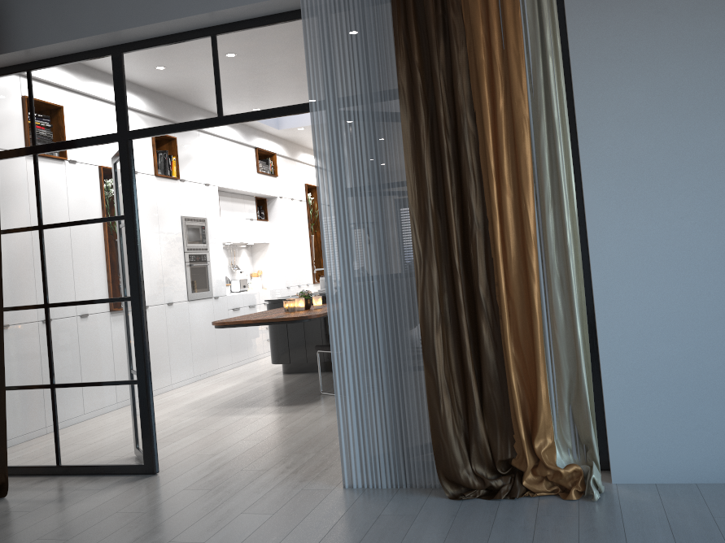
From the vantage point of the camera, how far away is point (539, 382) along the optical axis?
11.4ft

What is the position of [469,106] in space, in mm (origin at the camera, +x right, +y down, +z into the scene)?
(543, -837, 3613)

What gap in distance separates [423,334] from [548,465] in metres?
0.85

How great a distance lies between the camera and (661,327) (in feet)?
11.4

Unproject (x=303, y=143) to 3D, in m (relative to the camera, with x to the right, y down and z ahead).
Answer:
(-0.99, -2.18, 12.19)

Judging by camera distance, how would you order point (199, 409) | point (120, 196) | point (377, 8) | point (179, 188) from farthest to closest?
point (179, 188) > point (199, 409) > point (120, 196) > point (377, 8)

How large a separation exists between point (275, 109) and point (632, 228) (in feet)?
6.92

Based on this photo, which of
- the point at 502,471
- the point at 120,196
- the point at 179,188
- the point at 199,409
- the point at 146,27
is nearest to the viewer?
the point at 502,471

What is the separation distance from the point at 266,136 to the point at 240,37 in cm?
676

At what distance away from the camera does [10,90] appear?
4773 mm

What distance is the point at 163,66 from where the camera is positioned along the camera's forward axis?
4444 mm

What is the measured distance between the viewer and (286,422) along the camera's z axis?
5743 millimetres

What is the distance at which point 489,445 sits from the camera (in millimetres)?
3572

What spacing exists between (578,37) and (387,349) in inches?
73.1

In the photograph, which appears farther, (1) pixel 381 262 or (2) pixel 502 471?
(1) pixel 381 262

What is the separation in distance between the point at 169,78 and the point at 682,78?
2.93 metres

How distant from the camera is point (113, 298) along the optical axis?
181 inches

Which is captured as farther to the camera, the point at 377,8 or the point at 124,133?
the point at 124,133

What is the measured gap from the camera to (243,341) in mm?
9816

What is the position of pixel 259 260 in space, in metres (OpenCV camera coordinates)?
(-1.64, -0.18, 11.48)

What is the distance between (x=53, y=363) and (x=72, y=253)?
732 millimetres

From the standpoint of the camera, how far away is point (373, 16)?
380 cm

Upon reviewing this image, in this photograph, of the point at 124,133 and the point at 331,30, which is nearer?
the point at 331,30
